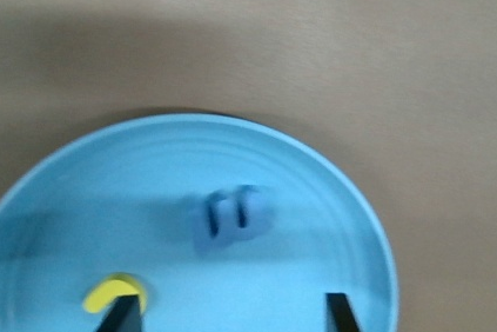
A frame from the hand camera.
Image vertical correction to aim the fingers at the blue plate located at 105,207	Up.
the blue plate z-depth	20.8 cm.
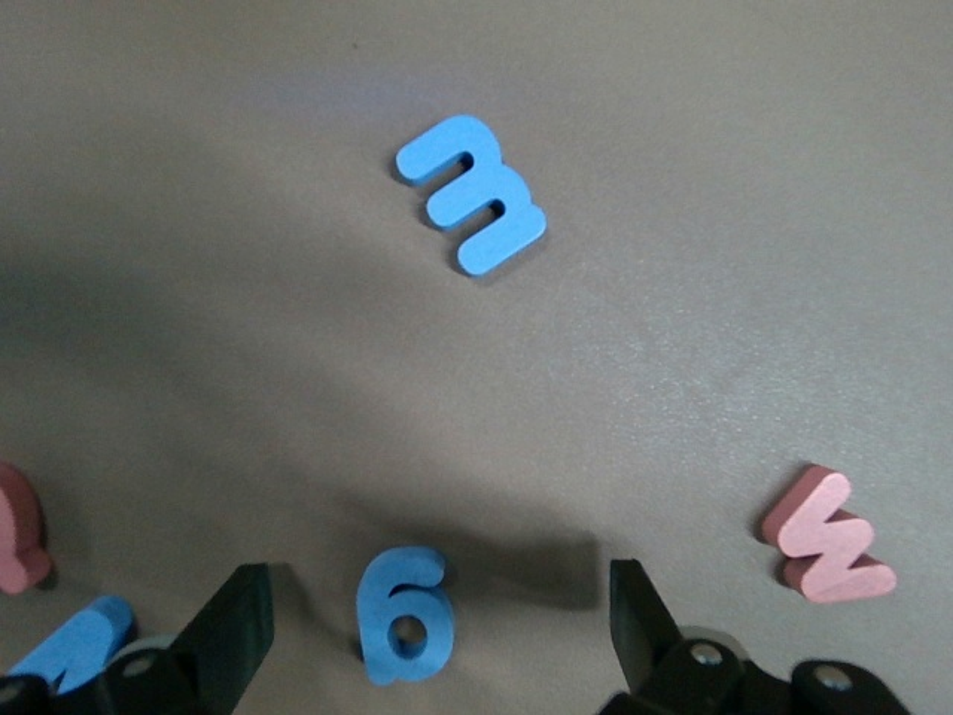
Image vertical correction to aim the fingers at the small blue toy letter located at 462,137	Up.
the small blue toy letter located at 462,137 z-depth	14.2 cm.
